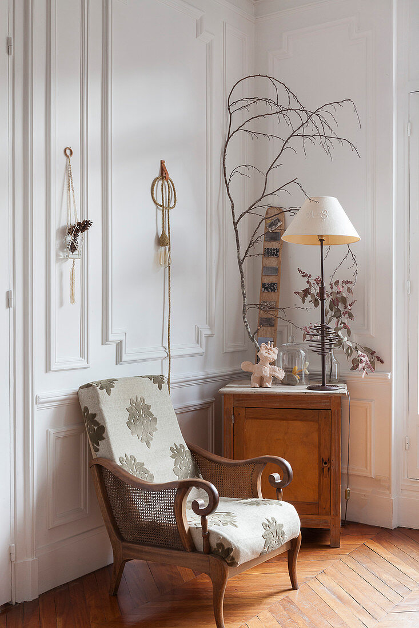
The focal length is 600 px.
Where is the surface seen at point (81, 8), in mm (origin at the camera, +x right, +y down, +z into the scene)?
(-594, -1417, 2795)

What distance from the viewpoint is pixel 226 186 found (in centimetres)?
372

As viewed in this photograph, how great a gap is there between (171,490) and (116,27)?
222 centimetres

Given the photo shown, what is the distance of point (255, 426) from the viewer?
10.7ft

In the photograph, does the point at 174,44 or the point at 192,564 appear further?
the point at 174,44

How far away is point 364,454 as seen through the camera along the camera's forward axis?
353 cm

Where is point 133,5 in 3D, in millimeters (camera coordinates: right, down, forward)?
(-388, -1575, 3078)

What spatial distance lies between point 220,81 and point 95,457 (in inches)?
94.1

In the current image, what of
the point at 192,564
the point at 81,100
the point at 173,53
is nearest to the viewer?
the point at 192,564

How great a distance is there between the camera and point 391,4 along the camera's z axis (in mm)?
3463

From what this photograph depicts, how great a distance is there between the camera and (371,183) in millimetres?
3559

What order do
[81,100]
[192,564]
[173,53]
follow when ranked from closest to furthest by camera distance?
[192,564], [81,100], [173,53]

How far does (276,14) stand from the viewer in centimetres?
389

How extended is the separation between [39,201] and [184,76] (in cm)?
132

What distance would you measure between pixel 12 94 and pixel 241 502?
199cm

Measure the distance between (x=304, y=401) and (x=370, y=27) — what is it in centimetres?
223

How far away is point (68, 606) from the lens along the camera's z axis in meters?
2.51

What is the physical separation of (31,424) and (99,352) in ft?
1.61

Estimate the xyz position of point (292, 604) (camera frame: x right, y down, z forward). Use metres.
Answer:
(0.35, 1.23, 2.54)

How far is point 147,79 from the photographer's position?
124 inches

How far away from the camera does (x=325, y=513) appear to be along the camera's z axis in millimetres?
3145

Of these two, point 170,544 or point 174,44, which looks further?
point 174,44
